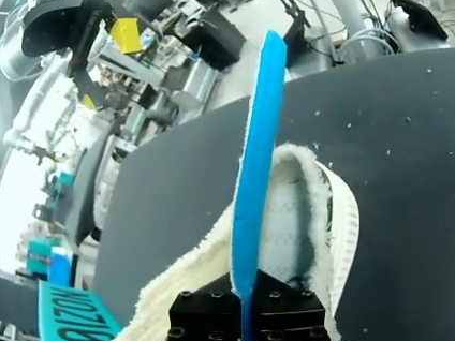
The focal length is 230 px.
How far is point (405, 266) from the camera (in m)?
0.116
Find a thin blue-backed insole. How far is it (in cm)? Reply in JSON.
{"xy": [266, 100], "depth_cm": 8.8}
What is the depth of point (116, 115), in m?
3.313
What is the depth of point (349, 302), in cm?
13.1
